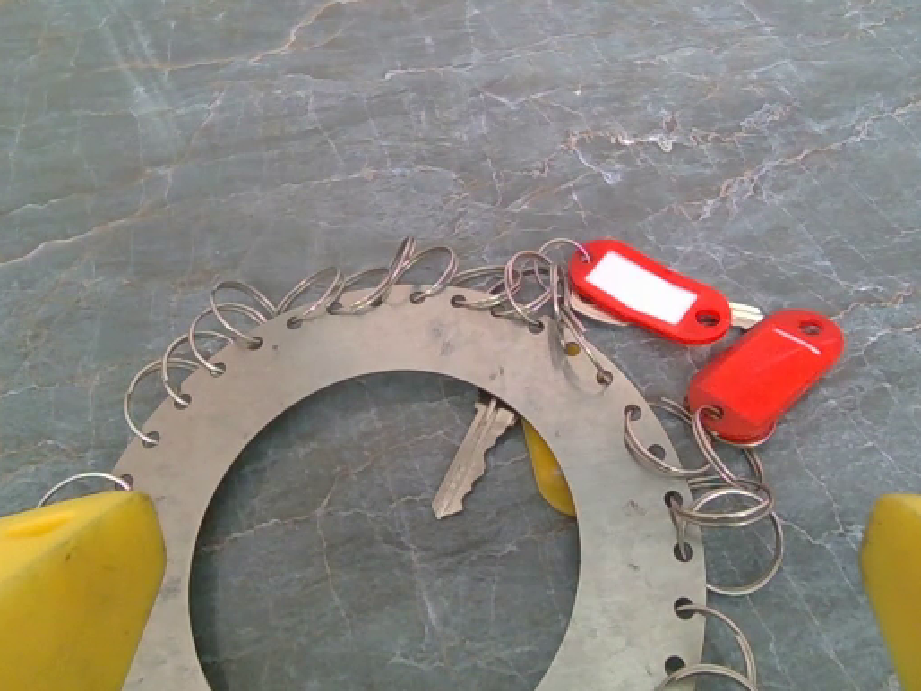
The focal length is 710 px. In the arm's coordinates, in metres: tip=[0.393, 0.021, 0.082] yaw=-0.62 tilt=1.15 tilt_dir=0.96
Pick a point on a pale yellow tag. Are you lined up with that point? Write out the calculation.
Pale yellow tag: at (550, 475)
Spot straight below the gripper: (518, 648)
Offset right in the picture ≈ 0.008 m
Offset up in the picture ≈ 0.037 m
Picture right, in the arm's axes = (cos(yaw), sin(yaw)) = (cos(-0.62), sin(-0.62)) = (0.814, -0.581)
Picture up, in the arm's axes = (-sin(yaw), cos(yaw)) = (0.581, 0.814)
Move = offset right * picture right + offset up * picture up = 0.008 * (0.814, -0.581) + 0.037 * (0.581, 0.814) = (0.028, 0.025) m
Target = tip + move = (0.393, 0.021) + (0.028, 0.025) = (0.421, 0.046) m
Distance to move = sqrt(0.028^2 + 0.025^2) = 0.038 m
Lined up (within 0.02 m)? 0.038 >= 0.02, so no
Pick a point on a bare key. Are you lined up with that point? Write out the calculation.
Bare key: at (470, 455)
Spot straight below the gripper: (518, 648)
Offset right in the picture ≈ -0.012 m
Offset up in the picture ≈ 0.043 m
Picture right, in the arm's axes = (cos(yaw), sin(yaw)) = (cos(-0.62), sin(-0.62)) = (0.814, -0.581)
Picture up, in the arm's axes = (-sin(yaw), cos(yaw)) = (0.581, 0.814)
Move = offset right * picture right + offset up * picture up = -0.012 * (0.814, -0.581) + 0.043 * (0.581, 0.814) = (0.015, 0.042) m
Target = tip + move = (0.393, 0.021) + (0.015, 0.042) = (0.408, 0.063) m
Distance to move = sqrt(0.015^2 + 0.042^2) = 0.045 m
Lined up (within 0.02 m)? 0.045 >= 0.02, so no
